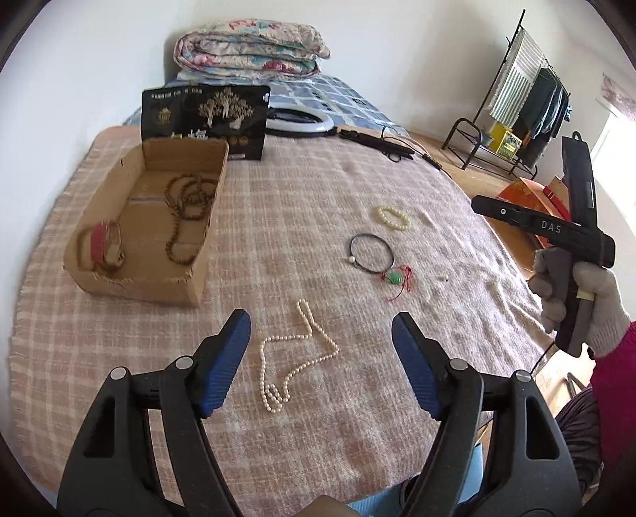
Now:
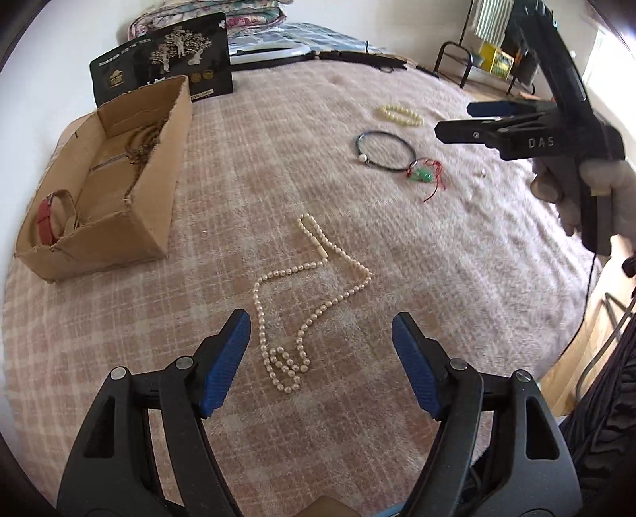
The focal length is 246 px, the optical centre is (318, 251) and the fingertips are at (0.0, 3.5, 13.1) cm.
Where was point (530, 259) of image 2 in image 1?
[466, 351]
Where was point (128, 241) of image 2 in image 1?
[178, 296]
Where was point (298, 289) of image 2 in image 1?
[289, 350]
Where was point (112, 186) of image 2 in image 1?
[153, 228]
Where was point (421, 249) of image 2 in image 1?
[376, 337]
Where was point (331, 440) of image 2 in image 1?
[295, 447]
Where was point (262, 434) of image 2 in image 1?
[251, 436]
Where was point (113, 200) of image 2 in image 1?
[154, 242]
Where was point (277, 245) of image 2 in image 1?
[280, 318]
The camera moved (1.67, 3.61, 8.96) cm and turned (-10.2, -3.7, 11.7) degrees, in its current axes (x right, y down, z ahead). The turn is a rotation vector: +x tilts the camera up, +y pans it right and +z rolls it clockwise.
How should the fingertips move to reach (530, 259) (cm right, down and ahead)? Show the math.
Match in image 1: (466, 351)
Lens distortion: too large to triangulate
Depth by eye ≈ 19.2 cm
Right of the camera ≈ 22.8 cm
Down from the camera ≈ 1.0 cm
From the fingertips = (right, down, depth) − fingertips = (22.8, 1.0, 19.2) − (0.0, 3.5, 13.1) = (22.8, -2.5, 6.1) cm
Would the fingertips close on that exact spot? no
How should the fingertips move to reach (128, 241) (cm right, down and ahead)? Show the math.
Match in image 1: (178, 296)
Lens distortion: too large to triangulate
Depth by eye ≈ 13.2 cm
Right of the camera ≈ -13.2 cm
Down from the camera ≈ -0.6 cm
From the fingertips = (right, down, depth) − fingertips = (-13.2, -0.6, 13.2) − (0.0, 3.5, 13.1) = (-13.2, -4.1, 0.1) cm
Would the fingertips close on that exact spot? no
